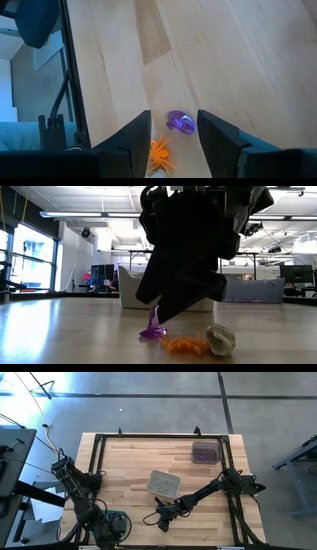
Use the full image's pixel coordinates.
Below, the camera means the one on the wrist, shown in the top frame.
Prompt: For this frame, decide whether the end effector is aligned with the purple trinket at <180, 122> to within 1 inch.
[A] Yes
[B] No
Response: [A] Yes

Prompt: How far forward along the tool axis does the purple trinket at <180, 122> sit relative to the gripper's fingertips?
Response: 0.5 inches

